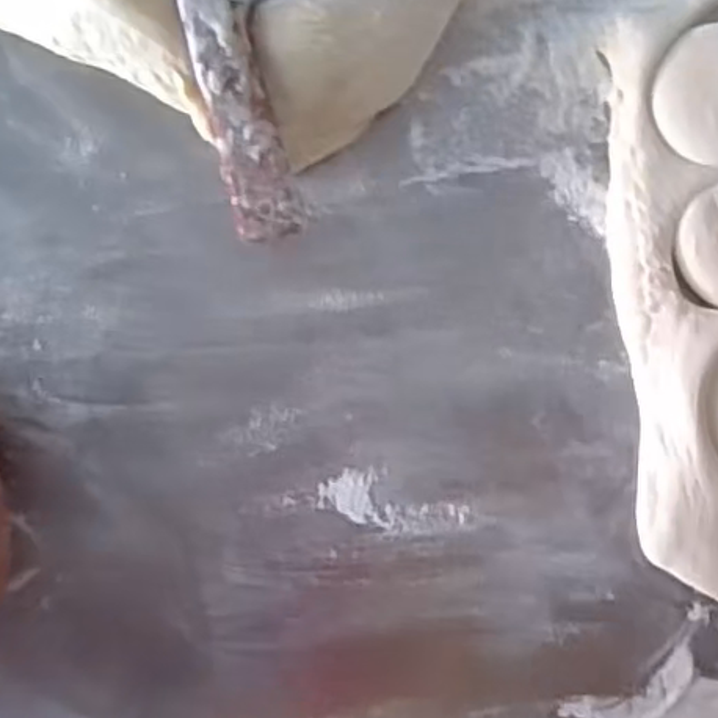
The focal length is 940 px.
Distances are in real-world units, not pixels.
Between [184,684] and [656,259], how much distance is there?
323mm

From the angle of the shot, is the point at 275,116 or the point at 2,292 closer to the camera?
the point at 275,116

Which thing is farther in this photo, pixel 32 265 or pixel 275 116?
pixel 32 265

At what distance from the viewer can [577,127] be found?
470 millimetres

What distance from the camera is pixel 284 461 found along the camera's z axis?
497mm

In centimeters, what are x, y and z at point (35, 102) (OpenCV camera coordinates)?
(-16.1, -13.1, 49.3)

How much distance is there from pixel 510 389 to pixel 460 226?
0.089 meters

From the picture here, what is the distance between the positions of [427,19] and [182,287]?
18.5cm

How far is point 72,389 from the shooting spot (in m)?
0.505

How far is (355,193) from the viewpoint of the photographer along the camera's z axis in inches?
18.95

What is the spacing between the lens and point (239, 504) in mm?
504

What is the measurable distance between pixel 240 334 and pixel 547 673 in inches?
9.39

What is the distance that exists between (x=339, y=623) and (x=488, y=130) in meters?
0.264

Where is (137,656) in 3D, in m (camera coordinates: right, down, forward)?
(-0.108, 0.148, 0.514)

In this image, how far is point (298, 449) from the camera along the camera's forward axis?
0.496 metres

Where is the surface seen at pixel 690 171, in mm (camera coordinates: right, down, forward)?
(169, -96, 454)

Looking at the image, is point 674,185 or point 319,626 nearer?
point 674,185

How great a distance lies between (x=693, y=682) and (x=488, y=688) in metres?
0.109

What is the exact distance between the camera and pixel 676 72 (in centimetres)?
44.7

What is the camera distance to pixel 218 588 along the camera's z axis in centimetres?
51.0

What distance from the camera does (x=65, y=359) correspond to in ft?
1.657
